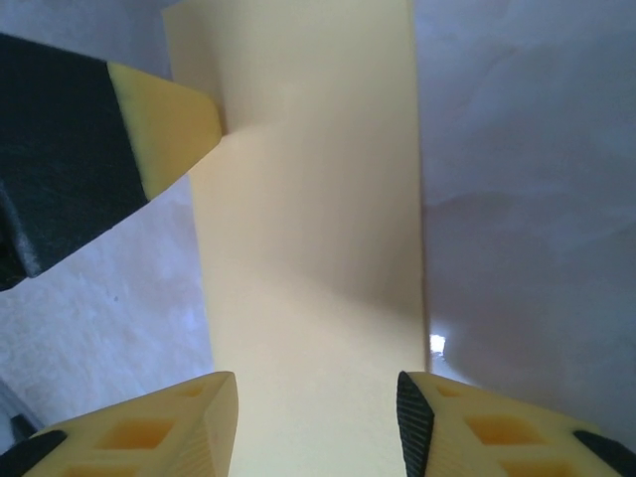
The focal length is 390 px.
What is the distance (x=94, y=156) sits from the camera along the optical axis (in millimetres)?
96

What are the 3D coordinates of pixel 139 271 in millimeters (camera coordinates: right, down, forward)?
(-89, 15, 195)

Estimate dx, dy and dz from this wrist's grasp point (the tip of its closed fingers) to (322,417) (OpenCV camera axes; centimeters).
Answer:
(0.1, 2.5, 4.1)

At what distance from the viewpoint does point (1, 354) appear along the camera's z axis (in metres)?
0.430

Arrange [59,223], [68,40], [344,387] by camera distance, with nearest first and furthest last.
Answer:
[59,223] → [344,387] → [68,40]

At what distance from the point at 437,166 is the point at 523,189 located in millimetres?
20

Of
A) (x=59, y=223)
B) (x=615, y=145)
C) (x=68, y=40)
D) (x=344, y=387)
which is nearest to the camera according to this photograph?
(x=615, y=145)

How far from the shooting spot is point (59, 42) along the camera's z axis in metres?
0.201

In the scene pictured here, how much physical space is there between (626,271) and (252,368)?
4.85 inches

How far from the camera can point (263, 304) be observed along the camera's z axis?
141 mm

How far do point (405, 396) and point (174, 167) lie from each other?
86mm

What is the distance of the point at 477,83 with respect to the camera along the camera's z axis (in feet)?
0.276

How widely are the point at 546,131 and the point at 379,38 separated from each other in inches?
1.78

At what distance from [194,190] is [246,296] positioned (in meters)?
0.047

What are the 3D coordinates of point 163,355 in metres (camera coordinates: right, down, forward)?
(-0.078, 0.057, 0.197)

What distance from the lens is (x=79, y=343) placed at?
10.58 inches

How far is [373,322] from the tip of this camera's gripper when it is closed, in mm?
28

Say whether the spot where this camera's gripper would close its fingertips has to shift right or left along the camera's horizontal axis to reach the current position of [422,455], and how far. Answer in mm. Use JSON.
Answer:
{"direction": "right", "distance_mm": 20}

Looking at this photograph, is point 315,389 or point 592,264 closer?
point 592,264

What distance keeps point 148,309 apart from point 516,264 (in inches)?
6.80

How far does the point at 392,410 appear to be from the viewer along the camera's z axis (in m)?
0.115

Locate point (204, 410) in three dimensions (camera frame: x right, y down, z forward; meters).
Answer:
(-0.021, 0.031, 0.072)

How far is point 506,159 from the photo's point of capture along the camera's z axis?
0.274ft

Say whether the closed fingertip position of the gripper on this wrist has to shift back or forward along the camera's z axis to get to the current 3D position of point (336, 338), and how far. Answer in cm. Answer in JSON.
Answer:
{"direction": "forward", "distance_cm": 3.0}

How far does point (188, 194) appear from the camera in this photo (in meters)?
0.157

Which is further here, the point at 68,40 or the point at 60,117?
the point at 68,40

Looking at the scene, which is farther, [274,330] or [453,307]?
[274,330]
